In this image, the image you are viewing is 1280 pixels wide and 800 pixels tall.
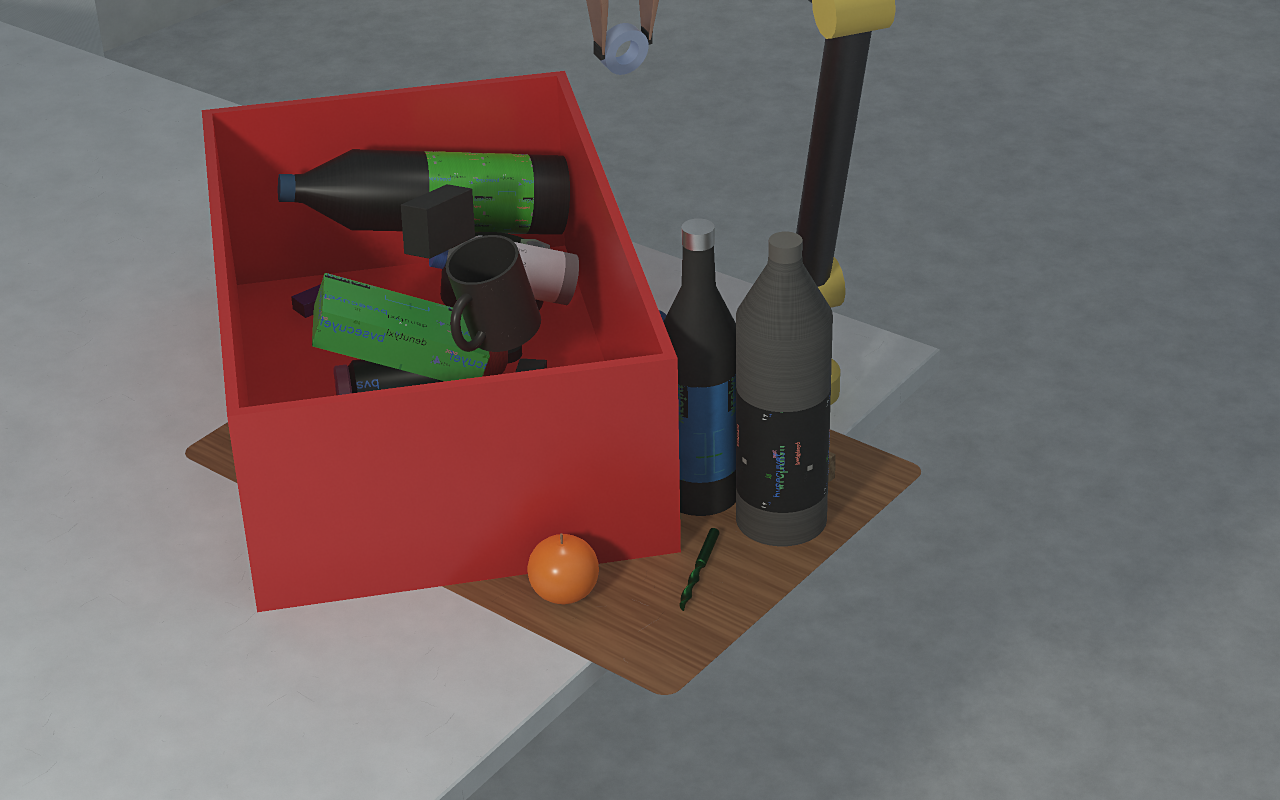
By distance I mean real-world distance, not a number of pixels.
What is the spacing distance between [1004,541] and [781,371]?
1.592m

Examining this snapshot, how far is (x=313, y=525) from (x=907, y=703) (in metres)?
1.412

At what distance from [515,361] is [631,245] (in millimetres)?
285

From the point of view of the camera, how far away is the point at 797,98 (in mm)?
4826

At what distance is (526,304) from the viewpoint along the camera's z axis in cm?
220.4

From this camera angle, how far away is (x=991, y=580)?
3462mm

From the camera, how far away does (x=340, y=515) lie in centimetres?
203.9

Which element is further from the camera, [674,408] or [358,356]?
[358,356]

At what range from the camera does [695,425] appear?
2127 millimetres

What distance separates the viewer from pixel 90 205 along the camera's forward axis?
272.9 cm

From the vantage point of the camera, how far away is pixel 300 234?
100.04 inches

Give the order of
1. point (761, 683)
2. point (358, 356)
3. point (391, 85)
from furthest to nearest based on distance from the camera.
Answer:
point (391, 85) > point (761, 683) > point (358, 356)

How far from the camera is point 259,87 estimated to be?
4.931 m

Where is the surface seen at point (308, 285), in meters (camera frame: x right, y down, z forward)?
(-0.376, -0.130, 2.556)

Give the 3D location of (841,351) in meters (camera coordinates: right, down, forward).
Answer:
(0.217, -0.052, 2.423)

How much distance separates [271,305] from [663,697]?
1014 millimetres

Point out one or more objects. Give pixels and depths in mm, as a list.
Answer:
- box (392, 330): 2203 mm

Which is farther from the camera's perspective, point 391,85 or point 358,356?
point 391,85
